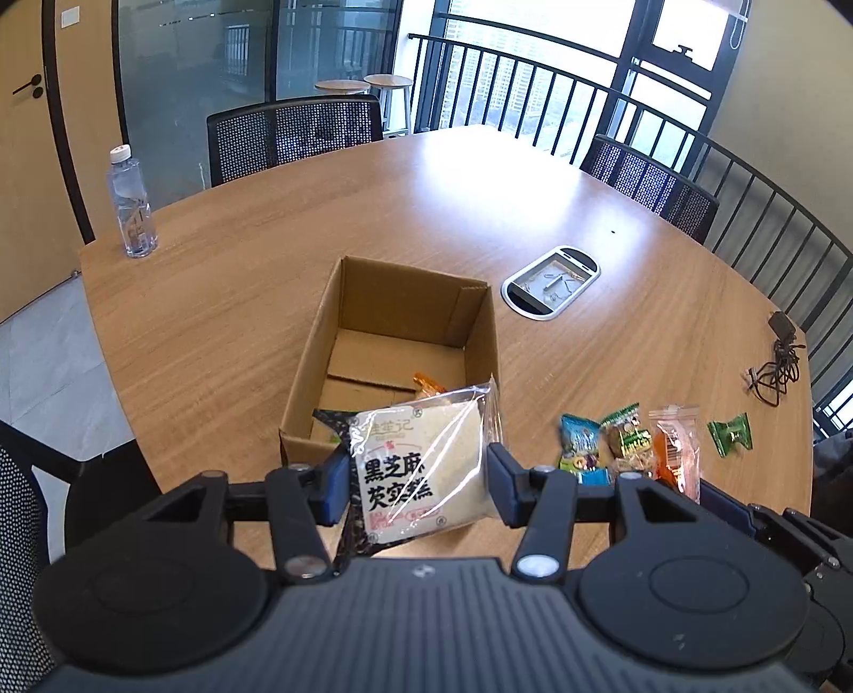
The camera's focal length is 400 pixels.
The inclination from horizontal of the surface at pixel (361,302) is 87°.
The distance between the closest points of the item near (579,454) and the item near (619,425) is 0.3 in.
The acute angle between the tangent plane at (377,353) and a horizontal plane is 3°.
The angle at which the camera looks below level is 47°.
